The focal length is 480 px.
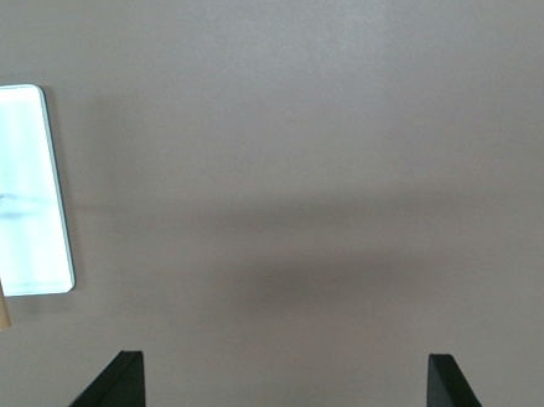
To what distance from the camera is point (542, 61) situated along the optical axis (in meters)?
0.475

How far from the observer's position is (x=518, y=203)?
0.513 meters

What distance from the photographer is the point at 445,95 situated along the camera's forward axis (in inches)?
19.49

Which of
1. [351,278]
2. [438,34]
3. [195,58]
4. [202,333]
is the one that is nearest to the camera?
[438,34]

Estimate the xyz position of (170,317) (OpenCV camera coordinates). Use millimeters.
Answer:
(-119, 135, 590)

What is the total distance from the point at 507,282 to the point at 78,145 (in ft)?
1.677

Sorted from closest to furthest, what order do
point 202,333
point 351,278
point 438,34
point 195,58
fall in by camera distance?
point 438,34 → point 195,58 → point 351,278 → point 202,333

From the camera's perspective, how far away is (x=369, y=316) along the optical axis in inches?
22.18

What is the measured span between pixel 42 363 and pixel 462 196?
54.1 centimetres

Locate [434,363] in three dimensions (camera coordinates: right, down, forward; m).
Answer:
(0.047, 0.046, 0.137)

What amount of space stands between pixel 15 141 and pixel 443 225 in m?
0.484

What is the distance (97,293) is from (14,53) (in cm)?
28.3

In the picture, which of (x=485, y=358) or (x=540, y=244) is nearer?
(x=540, y=244)

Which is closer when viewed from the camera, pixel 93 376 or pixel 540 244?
pixel 540 244

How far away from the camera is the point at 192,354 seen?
599mm

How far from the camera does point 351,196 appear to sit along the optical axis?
20.95 inches

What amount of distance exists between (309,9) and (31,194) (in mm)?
369

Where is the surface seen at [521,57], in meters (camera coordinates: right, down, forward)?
(0.263, -0.155, 0.477)

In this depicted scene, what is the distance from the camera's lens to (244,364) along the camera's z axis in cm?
59.5

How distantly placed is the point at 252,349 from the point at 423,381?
21.1cm

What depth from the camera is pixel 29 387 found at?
63.2cm

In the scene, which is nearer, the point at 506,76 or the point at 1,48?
the point at 506,76

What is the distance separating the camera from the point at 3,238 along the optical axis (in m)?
0.580
